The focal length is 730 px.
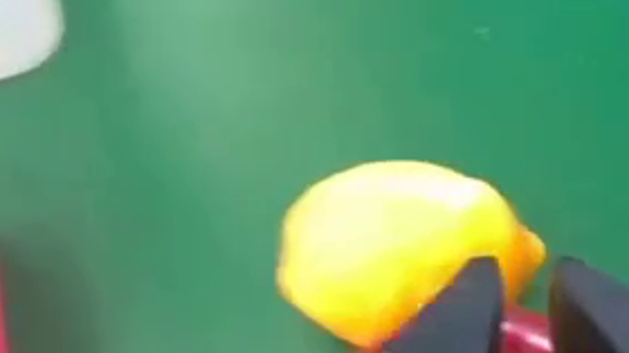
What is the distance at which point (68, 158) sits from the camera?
0.264 m

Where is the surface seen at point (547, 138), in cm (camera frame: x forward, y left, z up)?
(24.3, -8.0, 1.3)

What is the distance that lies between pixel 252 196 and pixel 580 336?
0.173 metres

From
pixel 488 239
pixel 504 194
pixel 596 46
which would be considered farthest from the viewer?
pixel 596 46

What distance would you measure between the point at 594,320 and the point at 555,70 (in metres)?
0.193

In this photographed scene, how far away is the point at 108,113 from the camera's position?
27.0 centimetres

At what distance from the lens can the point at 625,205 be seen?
227 mm

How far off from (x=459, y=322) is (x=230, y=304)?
15.9cm

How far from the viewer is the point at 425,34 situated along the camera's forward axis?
269 millimetres

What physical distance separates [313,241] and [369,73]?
0.298 ft

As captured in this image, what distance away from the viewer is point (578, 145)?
0.788ft

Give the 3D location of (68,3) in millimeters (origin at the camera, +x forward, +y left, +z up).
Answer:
(295, 90, 65)

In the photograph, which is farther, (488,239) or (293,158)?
(293,158)

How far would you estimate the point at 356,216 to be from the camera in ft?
0.628

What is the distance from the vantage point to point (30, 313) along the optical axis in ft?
0.787

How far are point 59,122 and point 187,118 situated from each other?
43 mm

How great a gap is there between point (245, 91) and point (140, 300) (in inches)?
3.14

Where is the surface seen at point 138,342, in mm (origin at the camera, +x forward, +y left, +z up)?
(231, 51, -50)

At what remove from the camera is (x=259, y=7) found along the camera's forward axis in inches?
11.17

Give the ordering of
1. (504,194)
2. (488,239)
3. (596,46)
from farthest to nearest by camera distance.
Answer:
(596,46) > (504,194) > (488,239)

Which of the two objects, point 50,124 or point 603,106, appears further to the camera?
point 50,124

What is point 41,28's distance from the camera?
0.267 meters

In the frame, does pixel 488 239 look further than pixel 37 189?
No
